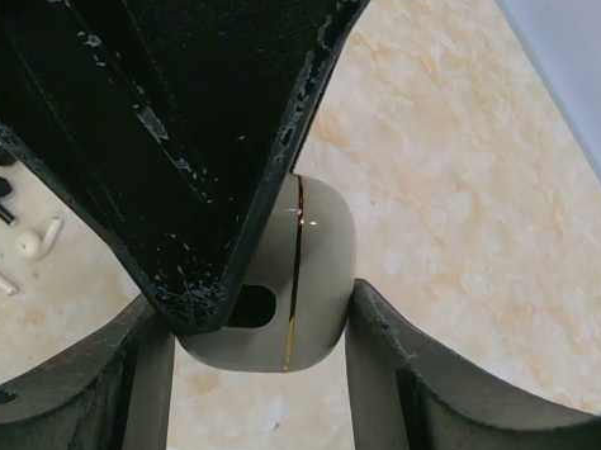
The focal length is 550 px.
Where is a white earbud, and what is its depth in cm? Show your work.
Position in the image: (31, 245)
Endpoints: (18, 251), (57, 234)
Apparent size = sqrt((57 - 18)**2 + (251 - 234)**2) = 43 px
Real size ~ 2.4 cm
Distance from the camera = focal length * real size / apparent size = 550 * 2.4 / 43 = 30.7 cm
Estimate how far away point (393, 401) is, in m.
0.088
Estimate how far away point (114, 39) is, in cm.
8.0
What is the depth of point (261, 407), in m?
0.364
